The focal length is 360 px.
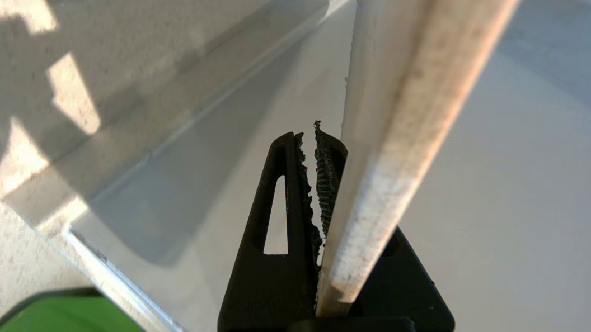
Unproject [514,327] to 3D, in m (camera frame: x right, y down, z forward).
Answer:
(0.144, 0.106, 0.247)

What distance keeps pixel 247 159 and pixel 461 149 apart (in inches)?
7.48

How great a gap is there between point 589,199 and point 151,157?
367mm

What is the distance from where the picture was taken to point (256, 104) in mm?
342

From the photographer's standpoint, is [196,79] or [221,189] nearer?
[221,189]

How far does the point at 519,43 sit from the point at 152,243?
0.447 m

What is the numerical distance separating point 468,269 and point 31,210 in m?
0.319

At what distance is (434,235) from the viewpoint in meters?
0.281

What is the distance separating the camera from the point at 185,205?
0.278 meters

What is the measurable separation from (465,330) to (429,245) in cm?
6.0

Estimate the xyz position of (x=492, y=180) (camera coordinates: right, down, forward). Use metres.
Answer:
(0.166, 0.012, 0.314)

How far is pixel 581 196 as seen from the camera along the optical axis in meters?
0.312

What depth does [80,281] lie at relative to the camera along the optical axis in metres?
0.382

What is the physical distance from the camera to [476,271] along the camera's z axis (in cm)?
26.7

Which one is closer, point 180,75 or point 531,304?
point 531,304

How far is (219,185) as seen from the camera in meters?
0.291

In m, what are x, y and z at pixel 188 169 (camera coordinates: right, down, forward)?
(-0.089, 0.003, 0.297)

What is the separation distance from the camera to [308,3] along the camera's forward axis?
0.427m

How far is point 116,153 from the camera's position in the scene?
0.284 metres

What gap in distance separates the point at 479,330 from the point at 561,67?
321 mm

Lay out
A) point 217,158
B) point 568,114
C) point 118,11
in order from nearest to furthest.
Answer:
point 118,11
point 217,158
point 568,114

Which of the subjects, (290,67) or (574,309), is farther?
(290,67)

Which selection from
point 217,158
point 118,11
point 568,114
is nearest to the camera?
point 118,11
